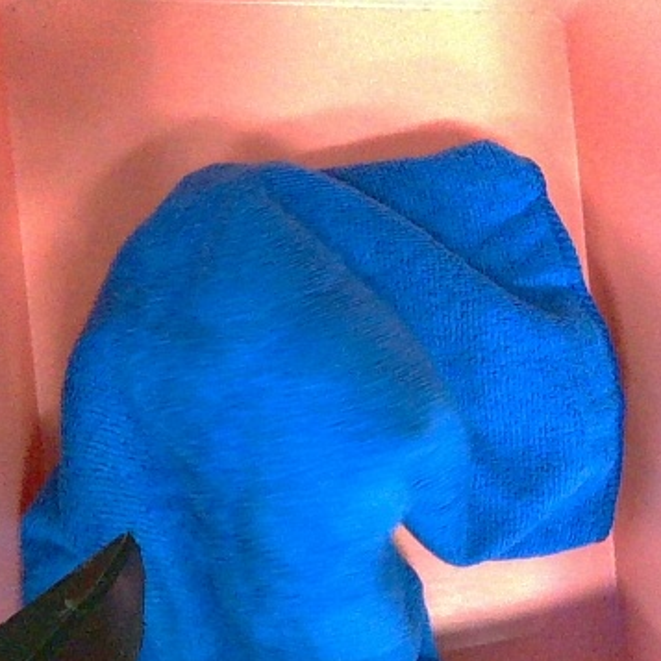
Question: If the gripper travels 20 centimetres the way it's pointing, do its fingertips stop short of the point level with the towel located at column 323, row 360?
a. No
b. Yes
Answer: a

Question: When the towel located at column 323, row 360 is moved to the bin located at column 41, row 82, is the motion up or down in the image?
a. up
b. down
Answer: a

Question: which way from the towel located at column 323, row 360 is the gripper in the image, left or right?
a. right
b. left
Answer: a

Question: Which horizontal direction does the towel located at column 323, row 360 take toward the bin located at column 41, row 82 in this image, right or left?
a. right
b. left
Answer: b

